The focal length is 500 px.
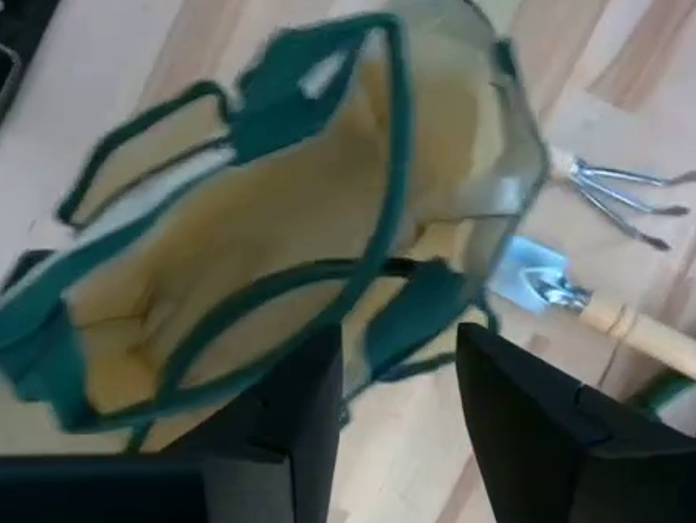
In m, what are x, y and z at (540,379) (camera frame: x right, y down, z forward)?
(0.029, 0.018, 0.076)

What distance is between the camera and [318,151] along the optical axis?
0.887ft

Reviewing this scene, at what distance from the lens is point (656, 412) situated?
251 mm

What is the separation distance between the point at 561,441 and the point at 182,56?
286mm

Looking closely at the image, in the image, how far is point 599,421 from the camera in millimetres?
62

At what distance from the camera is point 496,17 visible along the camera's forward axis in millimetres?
273

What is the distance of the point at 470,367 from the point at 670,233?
0.233 metres

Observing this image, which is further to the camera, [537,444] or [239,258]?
[239,258]

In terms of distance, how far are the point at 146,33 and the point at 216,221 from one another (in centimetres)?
11.4

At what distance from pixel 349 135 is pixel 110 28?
149mm

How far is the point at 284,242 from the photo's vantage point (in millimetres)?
276

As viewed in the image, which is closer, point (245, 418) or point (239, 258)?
point (245, 418)

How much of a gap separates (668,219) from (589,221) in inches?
1.68

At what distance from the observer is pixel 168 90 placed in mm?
283

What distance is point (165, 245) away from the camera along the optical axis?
0.271 metres

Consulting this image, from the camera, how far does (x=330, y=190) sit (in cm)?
27.4

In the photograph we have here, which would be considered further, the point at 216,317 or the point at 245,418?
the point at 216,317

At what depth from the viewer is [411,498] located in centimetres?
27.5

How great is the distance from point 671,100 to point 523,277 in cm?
12.7

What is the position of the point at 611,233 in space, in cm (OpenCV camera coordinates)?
(14.3, -1.5, 26.9)

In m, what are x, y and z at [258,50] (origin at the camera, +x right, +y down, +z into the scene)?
(-0.049, -0.116, 0.279)
